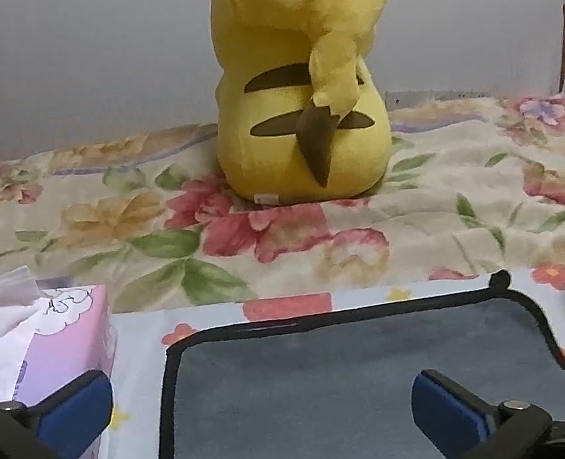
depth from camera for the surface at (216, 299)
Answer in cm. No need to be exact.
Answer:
It's 48 centimetres away.
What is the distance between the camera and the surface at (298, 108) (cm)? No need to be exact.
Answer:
59 centimetres or so.
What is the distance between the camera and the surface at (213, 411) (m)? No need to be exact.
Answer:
Estimated at 0.31 metres.
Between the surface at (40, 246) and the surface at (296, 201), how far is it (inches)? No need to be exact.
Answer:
About 13 inches.
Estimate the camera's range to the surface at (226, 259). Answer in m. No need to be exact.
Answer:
Estimated at 0.55 metres.
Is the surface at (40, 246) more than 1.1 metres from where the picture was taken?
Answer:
Nope.
